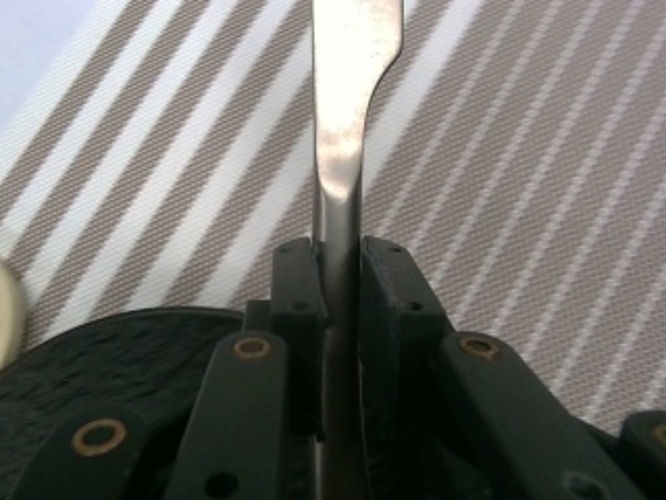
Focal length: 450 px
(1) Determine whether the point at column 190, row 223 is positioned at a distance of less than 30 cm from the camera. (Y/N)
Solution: Y
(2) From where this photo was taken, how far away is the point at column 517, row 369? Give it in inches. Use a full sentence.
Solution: The camera sees the point at column 517, row 369 at a depth of 2.7 in.
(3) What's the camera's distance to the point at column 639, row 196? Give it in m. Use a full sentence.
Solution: Relative to the camera, the point at column 639, row 196 sits at a depth of 0.167 m.
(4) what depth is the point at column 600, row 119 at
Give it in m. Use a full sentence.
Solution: The point at column 600, row 119 is at a depth of 0.172 m.
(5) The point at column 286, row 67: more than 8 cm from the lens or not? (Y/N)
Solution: Y
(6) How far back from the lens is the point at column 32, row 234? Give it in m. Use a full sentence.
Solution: The point at column 32, row 234 is at a depth of 0.175 m.
